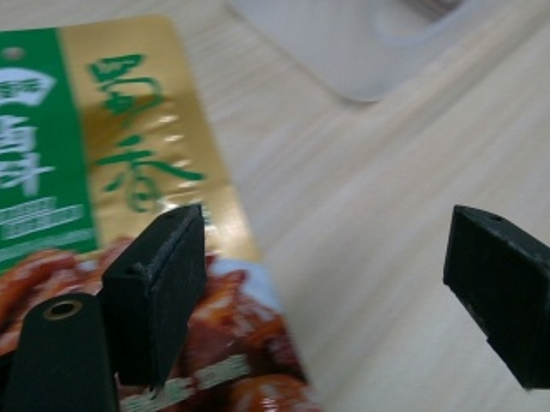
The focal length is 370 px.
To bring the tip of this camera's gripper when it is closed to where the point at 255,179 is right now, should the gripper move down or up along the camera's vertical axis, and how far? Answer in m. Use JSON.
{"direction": "up", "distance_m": 0.021}

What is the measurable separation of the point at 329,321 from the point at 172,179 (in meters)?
0.10

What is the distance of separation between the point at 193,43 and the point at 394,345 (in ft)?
0.65

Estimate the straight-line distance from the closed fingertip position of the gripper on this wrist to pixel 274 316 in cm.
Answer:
5.7

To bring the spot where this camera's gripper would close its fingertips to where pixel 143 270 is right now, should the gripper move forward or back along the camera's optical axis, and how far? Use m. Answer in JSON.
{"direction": "back", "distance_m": 0.049}

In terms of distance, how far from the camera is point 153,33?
21.9 centimetres

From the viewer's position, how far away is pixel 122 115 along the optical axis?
0.621ft

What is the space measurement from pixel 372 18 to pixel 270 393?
0.15 meters

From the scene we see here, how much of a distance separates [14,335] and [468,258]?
152 mm

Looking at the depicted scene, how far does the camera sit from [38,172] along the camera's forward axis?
0.17 meters

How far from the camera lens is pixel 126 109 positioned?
0.630ft

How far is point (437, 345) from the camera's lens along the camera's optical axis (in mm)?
155

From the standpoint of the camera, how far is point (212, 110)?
0.20 meters

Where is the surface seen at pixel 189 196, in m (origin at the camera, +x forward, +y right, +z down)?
(0.172, -0.038, -0.004)

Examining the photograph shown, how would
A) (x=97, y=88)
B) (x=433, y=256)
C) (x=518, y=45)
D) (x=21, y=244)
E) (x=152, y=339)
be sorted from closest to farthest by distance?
(x=152, y=339) < (x=21, y=244) < (x=433, y=256) < (x=97, y=88) < (x=518, y=45)

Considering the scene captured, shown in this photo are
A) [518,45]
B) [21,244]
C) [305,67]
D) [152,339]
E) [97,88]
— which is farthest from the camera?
[518,45]

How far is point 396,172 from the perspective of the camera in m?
0.19

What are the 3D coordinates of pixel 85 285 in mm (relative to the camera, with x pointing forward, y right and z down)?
(146, -73, 31)

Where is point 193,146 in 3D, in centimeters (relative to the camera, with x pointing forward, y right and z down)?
(18.7, -4.0, -2.9)

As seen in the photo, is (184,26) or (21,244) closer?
(21,244)

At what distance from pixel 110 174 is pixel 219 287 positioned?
0.235 feet

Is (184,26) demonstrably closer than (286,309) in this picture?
No

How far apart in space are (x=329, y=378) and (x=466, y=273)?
0.08 meters

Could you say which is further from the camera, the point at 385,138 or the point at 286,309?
the point at 385,138

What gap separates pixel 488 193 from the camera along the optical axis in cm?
19.2

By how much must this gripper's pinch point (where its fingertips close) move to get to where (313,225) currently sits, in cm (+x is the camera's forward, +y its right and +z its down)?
(6.4, 0.3, 0.2)

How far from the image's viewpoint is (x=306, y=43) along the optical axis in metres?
0.23
